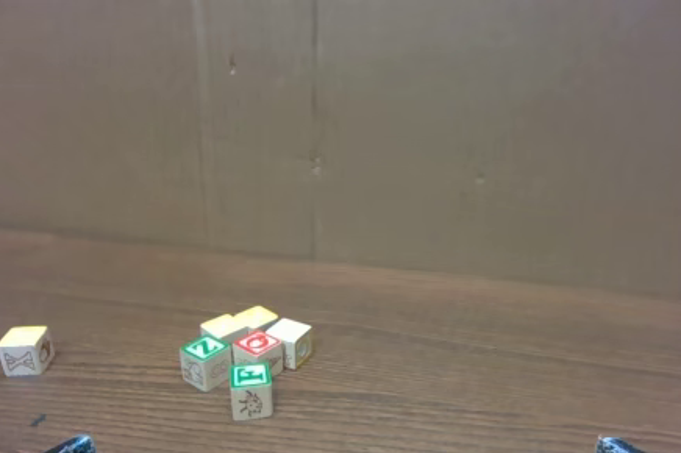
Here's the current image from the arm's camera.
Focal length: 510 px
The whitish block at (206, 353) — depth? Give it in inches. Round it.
About 16 in.
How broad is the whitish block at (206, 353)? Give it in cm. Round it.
About 4 cm.
